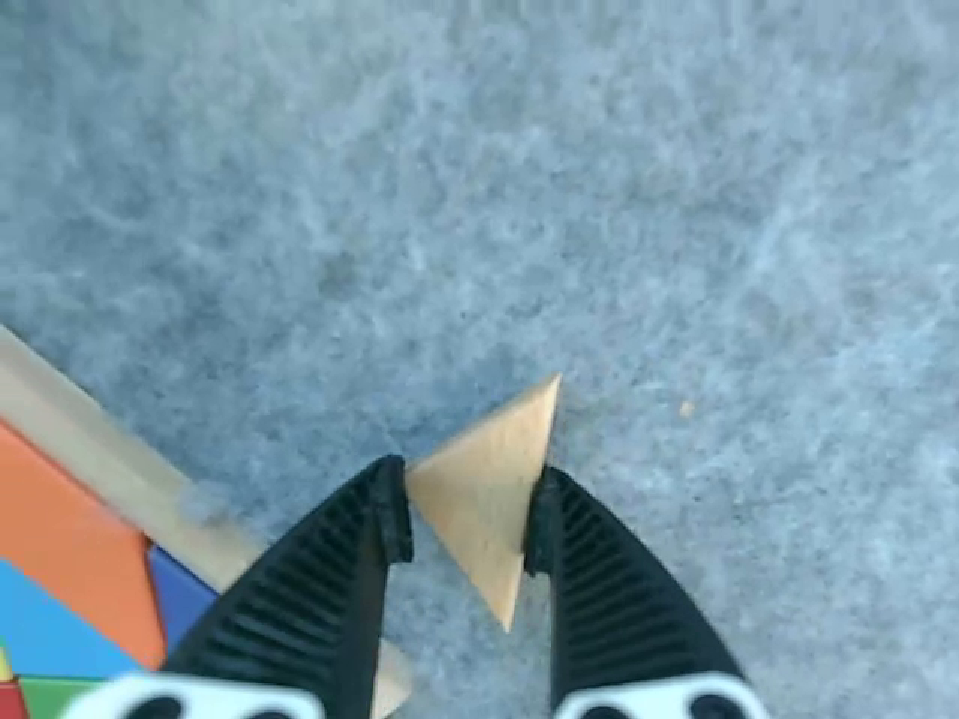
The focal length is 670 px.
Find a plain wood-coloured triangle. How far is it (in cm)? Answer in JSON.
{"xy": [480, 480], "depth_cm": 11.7}
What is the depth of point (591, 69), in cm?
10.7
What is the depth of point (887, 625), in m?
0.129
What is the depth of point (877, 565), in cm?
12.6
